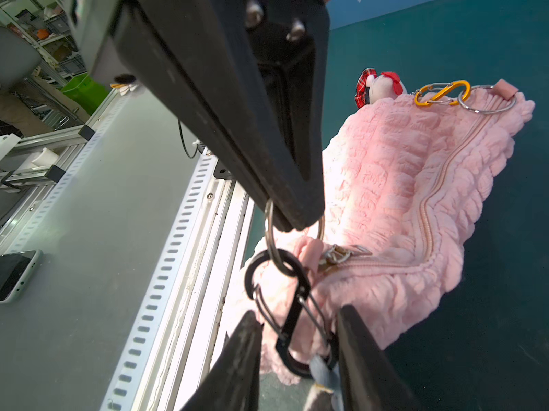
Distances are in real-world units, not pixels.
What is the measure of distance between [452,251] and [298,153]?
115 mm

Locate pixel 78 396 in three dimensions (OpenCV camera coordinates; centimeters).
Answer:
(-21.9, 20.0, 28.5)

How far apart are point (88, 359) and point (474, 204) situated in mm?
432

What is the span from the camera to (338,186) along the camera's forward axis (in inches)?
7.51

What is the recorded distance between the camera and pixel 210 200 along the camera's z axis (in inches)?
14.50

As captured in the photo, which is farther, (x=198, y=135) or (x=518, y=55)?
(x=518, y=55)

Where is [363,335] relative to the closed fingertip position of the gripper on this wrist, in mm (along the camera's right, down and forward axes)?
(17, -8, -21)

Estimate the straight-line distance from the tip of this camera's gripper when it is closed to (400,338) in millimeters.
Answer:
156

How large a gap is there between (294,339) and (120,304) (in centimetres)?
32.3

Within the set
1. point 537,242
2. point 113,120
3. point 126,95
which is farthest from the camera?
point 126,95

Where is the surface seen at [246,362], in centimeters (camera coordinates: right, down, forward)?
(-0.8, 4.2, 6.9)

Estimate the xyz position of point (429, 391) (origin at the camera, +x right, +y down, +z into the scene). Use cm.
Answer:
(12.1, 13.5, 17.7)

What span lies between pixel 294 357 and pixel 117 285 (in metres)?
0.34

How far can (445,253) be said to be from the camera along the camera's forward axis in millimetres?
128

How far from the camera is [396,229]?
0.15m

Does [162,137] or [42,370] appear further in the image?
[162,137]

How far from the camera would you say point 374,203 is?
0.16 meters

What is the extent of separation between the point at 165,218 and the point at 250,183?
35.5 cm

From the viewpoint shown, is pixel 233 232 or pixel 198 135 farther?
pixel 233 232

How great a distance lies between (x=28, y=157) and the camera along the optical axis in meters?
0.73

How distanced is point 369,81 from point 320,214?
0.33 metres

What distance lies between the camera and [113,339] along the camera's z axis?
12.02 inches

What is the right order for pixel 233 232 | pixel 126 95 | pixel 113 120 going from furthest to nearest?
pixel 126 95 → pixel 113 120 → pixel 233 232

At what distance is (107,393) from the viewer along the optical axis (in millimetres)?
273

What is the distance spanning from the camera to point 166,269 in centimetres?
33.1

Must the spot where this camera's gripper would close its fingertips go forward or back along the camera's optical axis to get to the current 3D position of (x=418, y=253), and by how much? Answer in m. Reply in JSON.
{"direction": "forward", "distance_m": 0.034}

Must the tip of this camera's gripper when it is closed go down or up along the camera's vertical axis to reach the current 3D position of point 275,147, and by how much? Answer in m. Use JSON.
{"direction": "up", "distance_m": 0.063}
